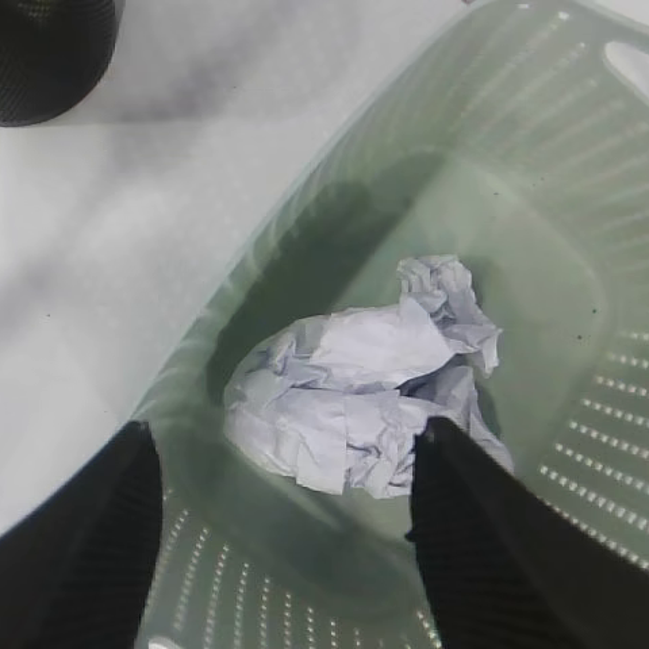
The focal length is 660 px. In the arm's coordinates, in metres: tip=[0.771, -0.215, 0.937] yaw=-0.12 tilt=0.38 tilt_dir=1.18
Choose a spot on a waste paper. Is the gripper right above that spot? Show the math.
Waste paper: at (354, 379)
Where the gripper would land: (240, 342)
Error right in the image ≈ 0.037 m
Error up in the image ≈ -0.008 m
Image right, in the arm's axes = (cos(yaw), sin(yaw)) = (cos(-0.12), sin(-0.12)) = (0.993, -0.120)
Image up, in the arm's axes = (-sin(yaw), cos(yaw)) = (0.120, 0.993)
Move = error right * image right + error up * image up = 0.037 * (0.993, -0.120) + (-0.008) * (0.120, 0.993) = (0.036, -0.012) m
New position = tip + move = (0.771, -0.215) + (0.036, -0.012) = (0.807, -0.227) m
Distance to move = sqrt(0.036^2 + (-0.012)^2) = 0.038 m
Lined up (within 0.02 m)? 0.038 >= 0.02, so no
